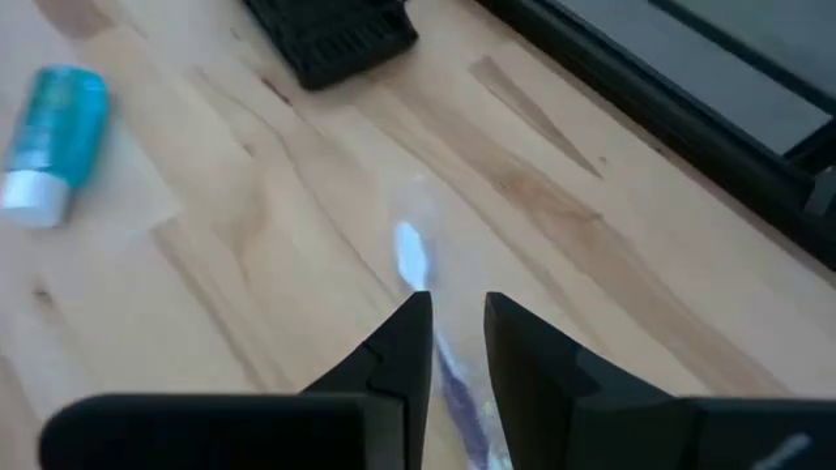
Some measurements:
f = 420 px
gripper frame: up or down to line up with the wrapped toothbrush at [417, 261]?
down
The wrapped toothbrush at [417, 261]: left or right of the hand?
left
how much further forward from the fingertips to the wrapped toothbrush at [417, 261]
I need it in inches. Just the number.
3.7
